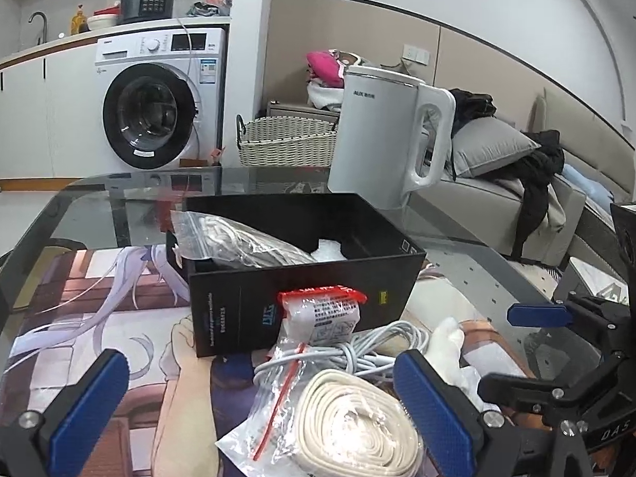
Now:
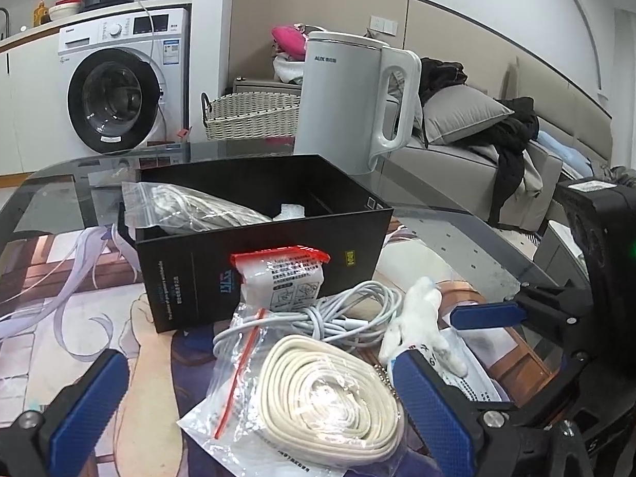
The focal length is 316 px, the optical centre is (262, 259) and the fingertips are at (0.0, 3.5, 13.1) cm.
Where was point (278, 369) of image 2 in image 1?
[314, 400]
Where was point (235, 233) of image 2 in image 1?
[283, 271]
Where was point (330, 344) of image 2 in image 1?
[361, 378]
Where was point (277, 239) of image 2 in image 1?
[319, 278]
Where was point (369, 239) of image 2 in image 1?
[402, 281]
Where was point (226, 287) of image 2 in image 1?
[268, 320]
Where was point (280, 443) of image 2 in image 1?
[312, 467]
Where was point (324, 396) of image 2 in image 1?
[355, 426]
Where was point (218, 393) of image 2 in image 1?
[258, 419]
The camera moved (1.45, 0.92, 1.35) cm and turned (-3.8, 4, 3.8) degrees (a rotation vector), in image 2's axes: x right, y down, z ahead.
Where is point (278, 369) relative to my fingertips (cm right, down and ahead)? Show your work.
In image 1: (314, 400)
Lens distortion: too large to triangulate
Depth ≈ 15.3 cm
Right of the camera ≈ 0.8 cm
Down from the camera ≈ 5.5 cm
From the fingertips = (right, down, depth) - fingertips = (0.8, 5.5, 15.3) - (0.0, 3.5, 13.1) = (0.8, 2.0, 2.2) cm
Between the fingers? no
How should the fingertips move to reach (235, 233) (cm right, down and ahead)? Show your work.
In image 1: (283, 271)
Lens distortion: small
Without the rotation = (283, 271) rotated by (3.8, -4, -3.8) degrees = (261, 249)
Shift in x = 261 - 235 = 26 px
Pixels from centre = 261 - 262 = -1 px
Depth = (focal length × move right - pixels from centre × move ahead) / shift = (316 × 1.45 - (-1) × 1.35) / 26 = (458.2 - (-1.35)) / 26 = 459.55 / 26 = 17.7 cm
Right of the camera = (x - centre x) × depth / focal length = (235 - 262) × 17.7 / 316 = -1.5 cm
Down from the camera = (y - centre y) × depth / focal length = (233 - 259) × 17.7 / 316 = -1.5 cm
From the fingertips = (right, down, depth) - fingertips = (-1.5, -1.5, 17.7) - (0.0, 3.5, 13.1) = (-1.5, -5.0, 4.6) cm
Between the fingers? no
